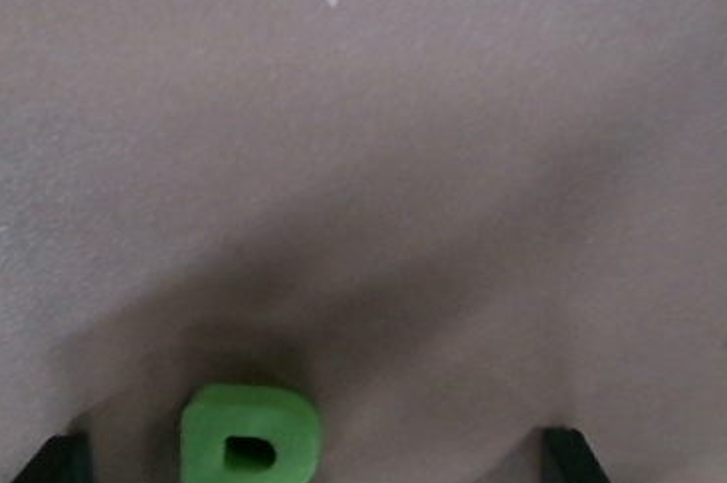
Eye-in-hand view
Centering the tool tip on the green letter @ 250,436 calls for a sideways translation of 12 millimeters left.
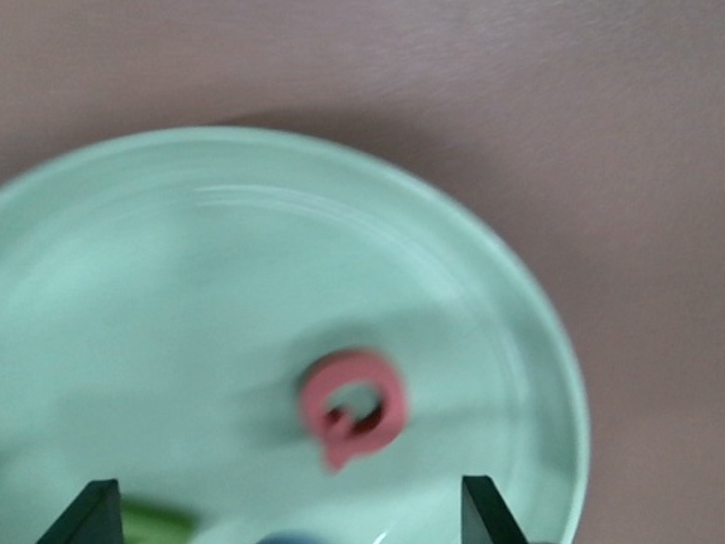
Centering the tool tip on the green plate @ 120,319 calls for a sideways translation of 51 millimeters left.
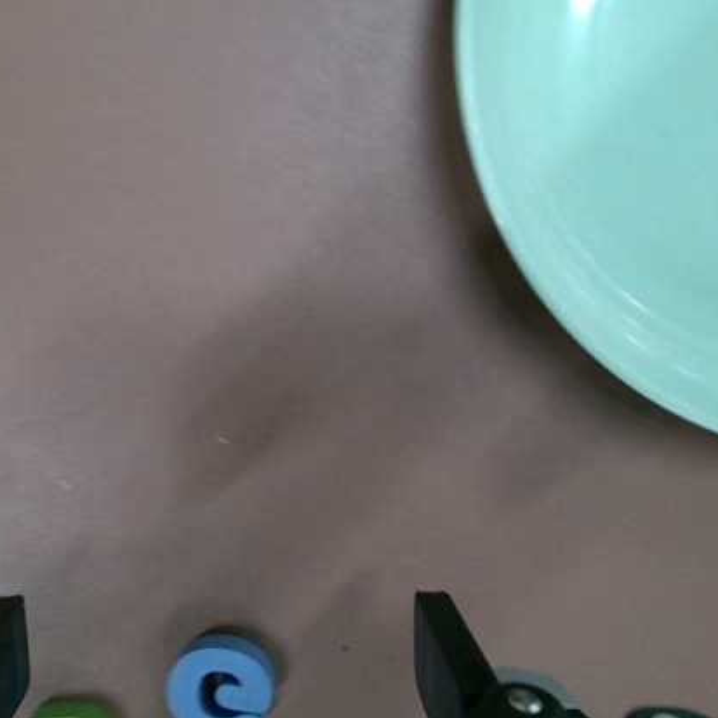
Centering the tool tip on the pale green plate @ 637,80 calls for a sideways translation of 105 millimeters right.
